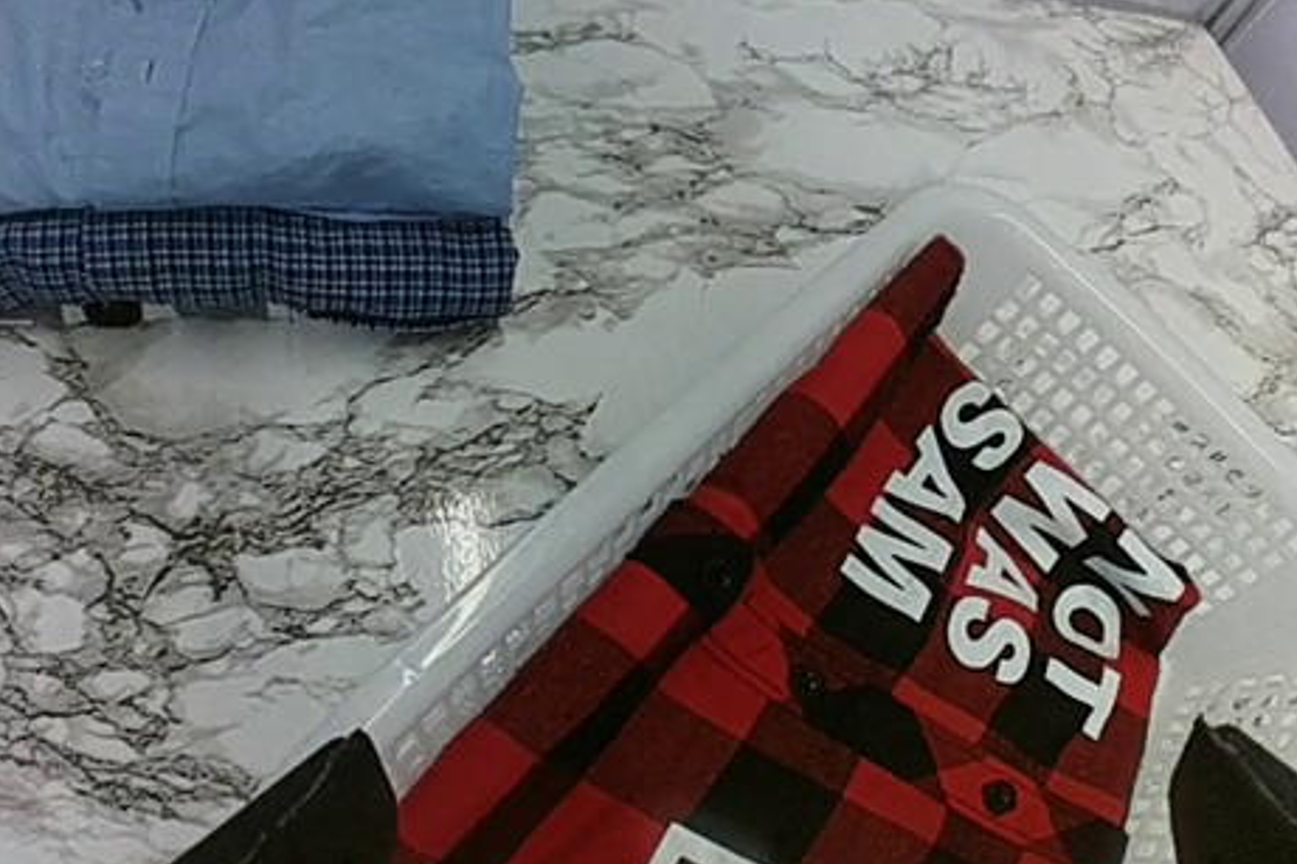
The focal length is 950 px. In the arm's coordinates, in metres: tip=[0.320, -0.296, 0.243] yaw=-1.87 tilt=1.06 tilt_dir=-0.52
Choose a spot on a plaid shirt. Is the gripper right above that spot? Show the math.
Plaid shirt: pixel (403, 274)
Going straight down, the gripper lands at: (555, 840)
Offset right in the picture ≈ -0.073 m
Offset up in the picture ≈ 0.186 m
Picture right, in the arm's axes = (cos(yaw), sin(yaw)) = (cos(-1.87), sin(-1.87)) = (-0.295, -0.956)
Picture up, in the arm's axes = (-sin(yaw), cos(yaw)) = (0.956, -0.295)
Move = offset right × picture right + offset up × picture up = -0.073 × (-0.295, -0.956) + 0.186 × (0.956, -0.295) = (0.199, 0.015) m
New position = tip + move = (0.320, -0.296) + (0.199, 0.015) = (0.519, -0.281) m
Length of the move = √(0.199² + 0.015²) = 0.200 m
Lined up (within 0.02 m)? 0.200 ≥ 0.02, so no
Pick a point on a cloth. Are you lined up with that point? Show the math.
Cloth: pixel (122, 29)
Going straight down, the gripper lands at: (555, 840)
Offset right in the picture ≈ -0.199 m
Offset up in the picture ≈ 0.234 m
Picture right, in the arm's axes = (cos(yaw), sin(yaw)) = (cos(-1.87), sin(-1.87)) = (-0.295, -0.956)
Picture up, in the arm's axes = (-sin(yaw), cos(yaw)) = (0.956, -0.295)
Move = offset right × picture right + offset up × picture up = -0.199 × (-0.295, -0.956) + 0.234 × (0.956, -0.295) = (0.282, 0.121) m
New position = tip + move = (0.320, -0.296) + (0.282, 0.121) = (0.602, -0.175) m
Length of the move = √(0.282² + 0.121²) = 0.307 m
Lined up (within 0.02 m)? 0.307 ≥ 0.02, so no
